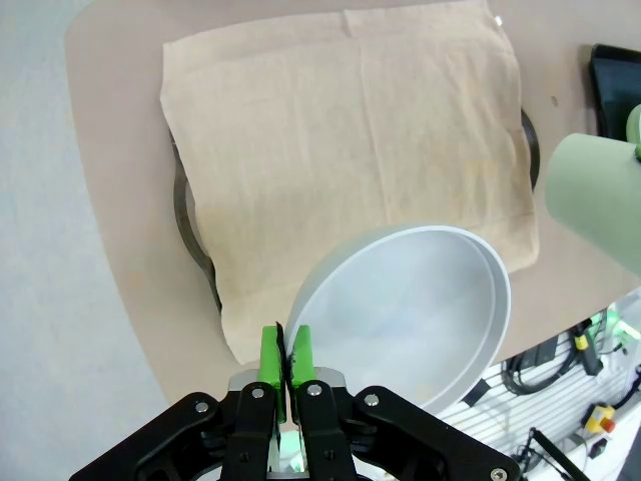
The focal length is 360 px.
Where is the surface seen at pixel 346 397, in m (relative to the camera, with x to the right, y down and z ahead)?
(0.009, 0.048, 0.108)

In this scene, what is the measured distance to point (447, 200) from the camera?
40.4cm

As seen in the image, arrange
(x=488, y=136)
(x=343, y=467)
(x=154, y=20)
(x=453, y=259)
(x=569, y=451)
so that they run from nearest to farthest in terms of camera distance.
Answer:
(x=343, y=467) < (x=453, y=259) < (x=154, y=20) < (x=488, y=136) < (x=569, y=451)

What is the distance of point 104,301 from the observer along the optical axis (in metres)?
1.05

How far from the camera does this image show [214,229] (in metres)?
0.37

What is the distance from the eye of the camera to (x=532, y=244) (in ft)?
1.35

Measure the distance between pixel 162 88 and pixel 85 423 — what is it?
1.43m

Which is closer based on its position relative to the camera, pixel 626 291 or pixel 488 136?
pixel 488 136

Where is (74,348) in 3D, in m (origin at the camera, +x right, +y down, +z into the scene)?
(-0.873, 0.367, 1.064)

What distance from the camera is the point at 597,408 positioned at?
2.413 feet

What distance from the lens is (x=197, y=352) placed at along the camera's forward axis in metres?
0.41

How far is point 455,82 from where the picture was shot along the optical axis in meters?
0.37

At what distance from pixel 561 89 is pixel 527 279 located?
27.9cm

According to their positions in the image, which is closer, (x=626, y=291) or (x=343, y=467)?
(x=343, y=467)

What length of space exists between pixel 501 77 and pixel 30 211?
4.318 feet

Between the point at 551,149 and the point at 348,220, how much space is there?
310 mm

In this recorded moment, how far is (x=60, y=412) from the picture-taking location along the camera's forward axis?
1.11 metres

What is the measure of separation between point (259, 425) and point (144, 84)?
1.230ft

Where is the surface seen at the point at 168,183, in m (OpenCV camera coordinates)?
(-0.160, -0.066, 0.364)

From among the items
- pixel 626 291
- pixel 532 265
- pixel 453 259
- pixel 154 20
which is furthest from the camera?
pixel 626 291

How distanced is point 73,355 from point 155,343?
1.00 meters

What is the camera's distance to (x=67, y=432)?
1135mm

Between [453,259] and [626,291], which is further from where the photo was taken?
[626,291]
